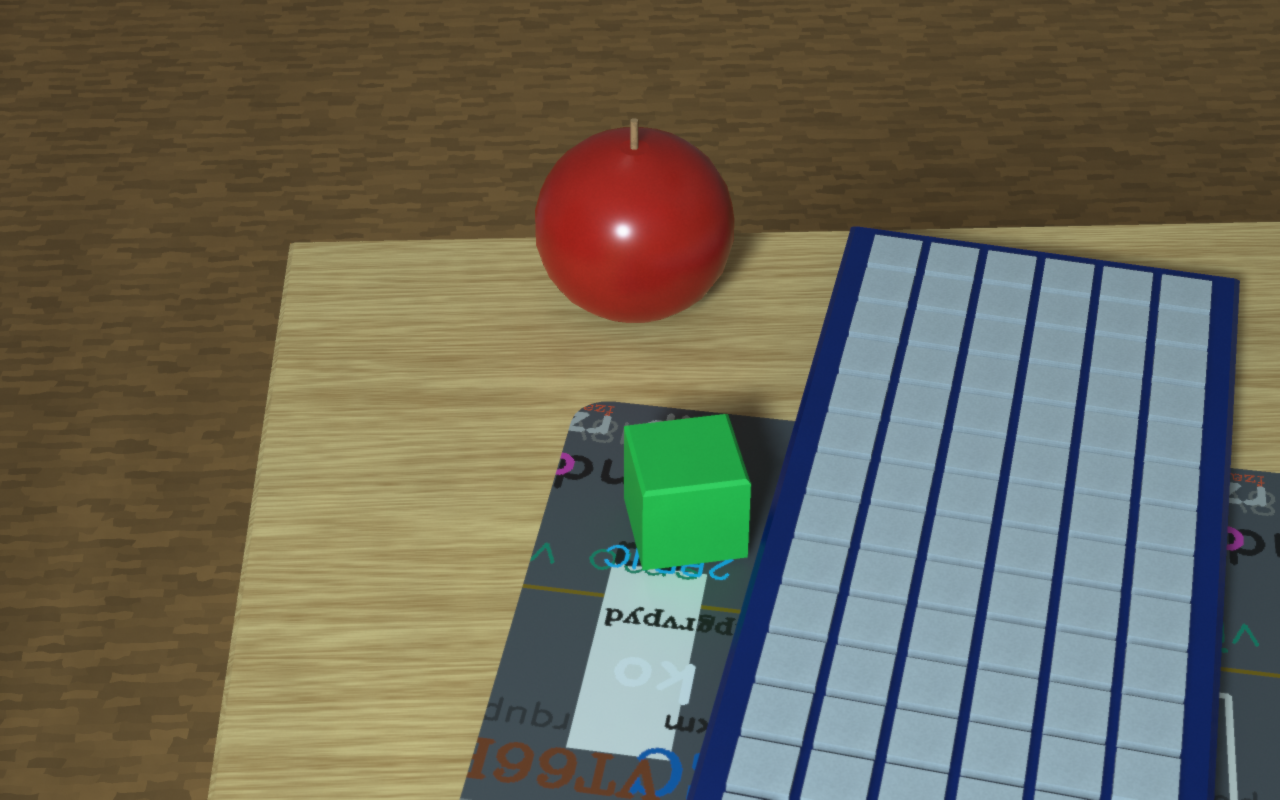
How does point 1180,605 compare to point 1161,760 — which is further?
point 1180,605

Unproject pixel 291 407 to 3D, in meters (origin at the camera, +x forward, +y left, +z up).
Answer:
(0.688, 0.110, -0.002)

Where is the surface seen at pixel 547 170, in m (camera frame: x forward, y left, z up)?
(2.275, 0.097, 0.240)

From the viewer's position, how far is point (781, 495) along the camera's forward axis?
2.083 ft

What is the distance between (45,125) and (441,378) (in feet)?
5.786

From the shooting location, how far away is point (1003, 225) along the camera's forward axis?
219.9cm

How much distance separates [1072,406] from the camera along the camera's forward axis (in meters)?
0.664

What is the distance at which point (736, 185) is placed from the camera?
2.253 metres

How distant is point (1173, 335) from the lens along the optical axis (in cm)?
68.8

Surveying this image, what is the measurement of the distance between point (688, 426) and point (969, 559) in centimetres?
9.0

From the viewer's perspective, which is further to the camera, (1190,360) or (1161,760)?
(1190,360)

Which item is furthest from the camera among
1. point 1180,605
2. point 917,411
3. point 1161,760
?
point 917,411

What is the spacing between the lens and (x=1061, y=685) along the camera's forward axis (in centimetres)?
57.4

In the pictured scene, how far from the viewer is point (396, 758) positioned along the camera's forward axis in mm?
577

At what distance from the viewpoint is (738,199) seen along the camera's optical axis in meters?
2.234

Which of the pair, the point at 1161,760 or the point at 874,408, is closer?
the point at 1161,760

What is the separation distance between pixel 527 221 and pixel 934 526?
1610 millimetres

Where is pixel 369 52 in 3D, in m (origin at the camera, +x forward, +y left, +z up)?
(2.457, 0.306, 0.393)

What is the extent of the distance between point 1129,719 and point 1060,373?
0.142 meters

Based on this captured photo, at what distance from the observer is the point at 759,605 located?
60.0 cm

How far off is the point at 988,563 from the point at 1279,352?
0.159 meters

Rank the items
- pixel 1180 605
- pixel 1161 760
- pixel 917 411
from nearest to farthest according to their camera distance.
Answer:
1. pixel 1161 760
2. pixel 1180 605
3. pixel 917 411

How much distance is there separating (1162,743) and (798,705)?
0.307 feet
